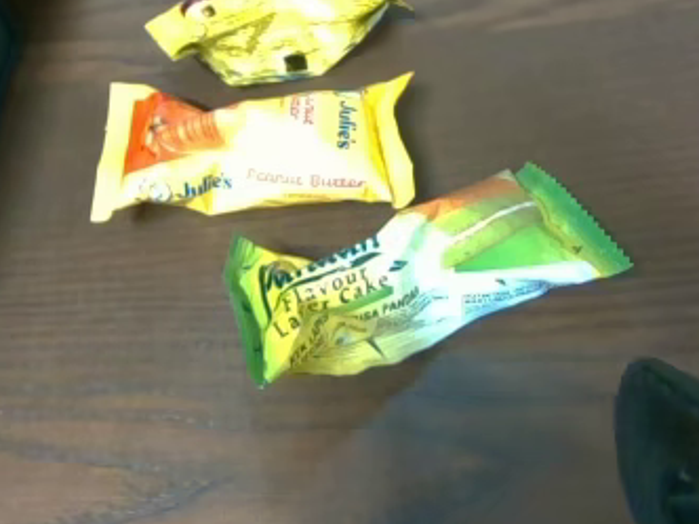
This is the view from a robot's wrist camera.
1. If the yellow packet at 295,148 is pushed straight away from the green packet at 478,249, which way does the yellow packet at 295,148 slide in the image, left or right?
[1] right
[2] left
2
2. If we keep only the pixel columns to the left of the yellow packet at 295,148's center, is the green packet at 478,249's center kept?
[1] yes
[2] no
2
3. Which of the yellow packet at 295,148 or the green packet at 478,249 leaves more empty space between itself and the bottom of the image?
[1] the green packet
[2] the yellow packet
2
